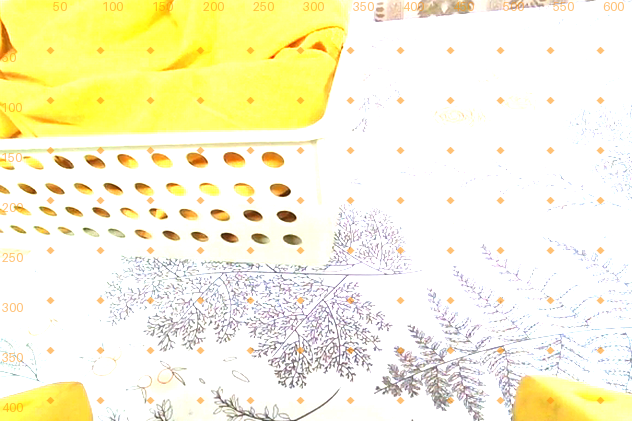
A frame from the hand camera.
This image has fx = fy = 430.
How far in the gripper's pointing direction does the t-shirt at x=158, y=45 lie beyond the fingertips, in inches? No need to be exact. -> About 6 inches
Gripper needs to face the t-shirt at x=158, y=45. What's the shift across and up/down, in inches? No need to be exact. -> 3 inches left; 3 inches up
